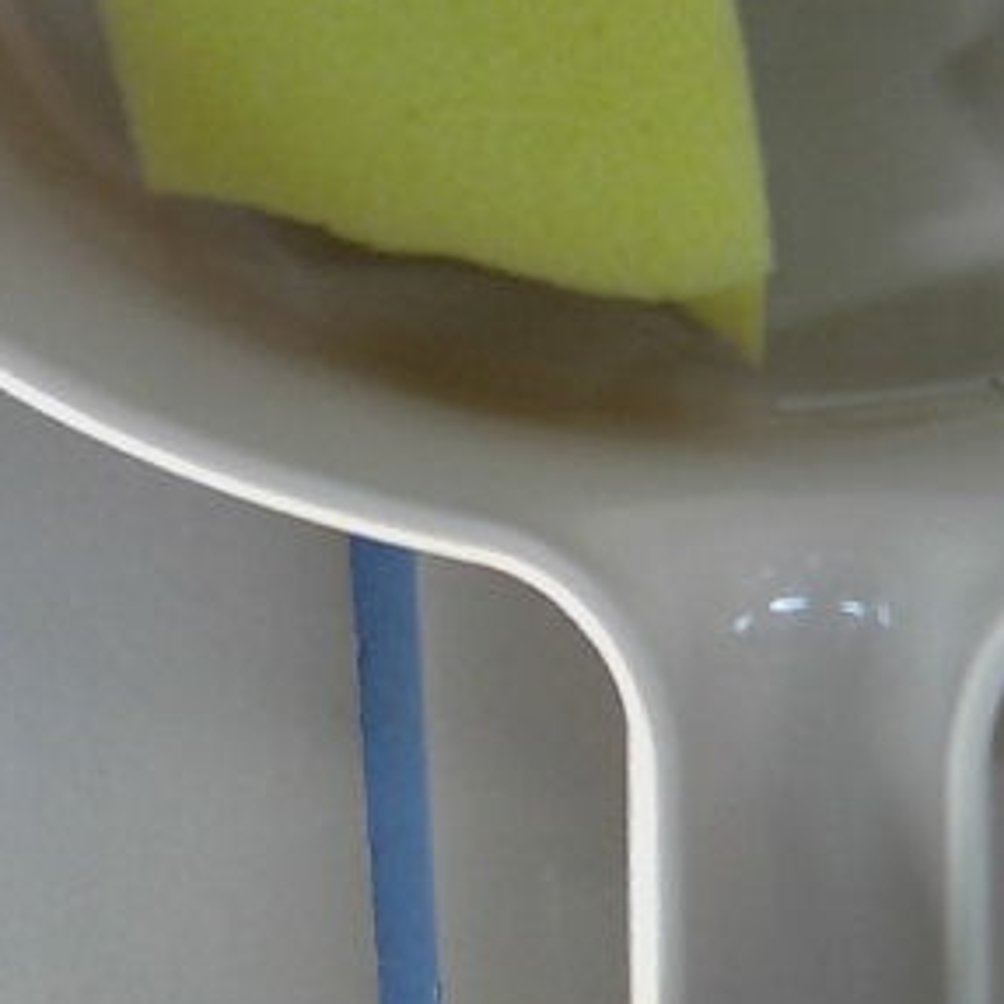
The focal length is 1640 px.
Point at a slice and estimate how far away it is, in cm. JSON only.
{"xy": [505, 85], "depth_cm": 17.4}
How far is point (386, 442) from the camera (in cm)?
16.2
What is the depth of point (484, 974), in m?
0.25
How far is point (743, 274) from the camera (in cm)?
18.7
